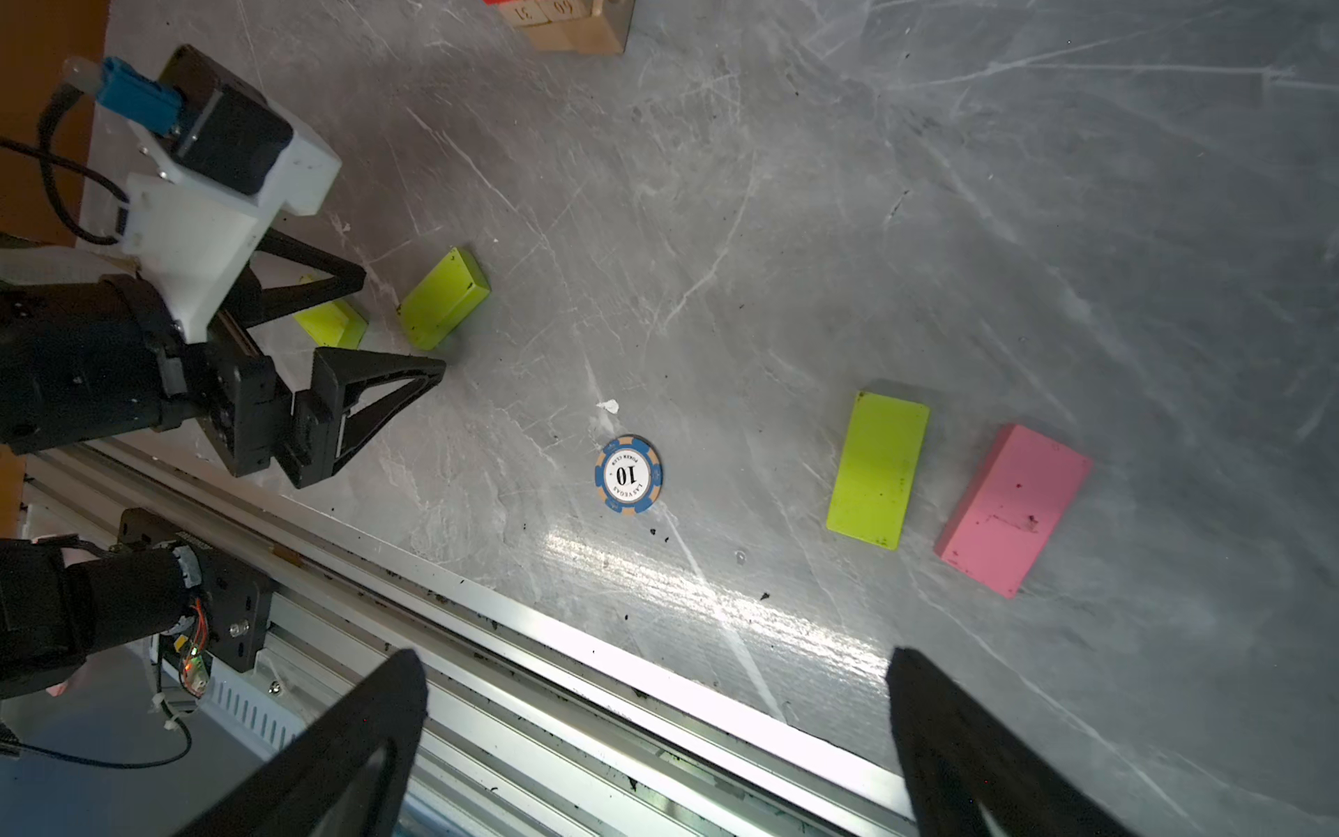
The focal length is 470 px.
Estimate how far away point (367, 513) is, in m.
0.33
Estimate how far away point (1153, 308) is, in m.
0.19
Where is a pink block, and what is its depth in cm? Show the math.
Location: (1015, 508)
Edge pixels: (973, 579), (1051, 439)
Span in pixels = sqrt((1051 - 973)^2 + (579 - 439)^2) = 160 px
Real span: about 6.0 cm
Depth = focal length * real span / span in pixels = 470 * 6.0 / 160 = 17.6 cm
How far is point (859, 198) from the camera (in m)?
0.23
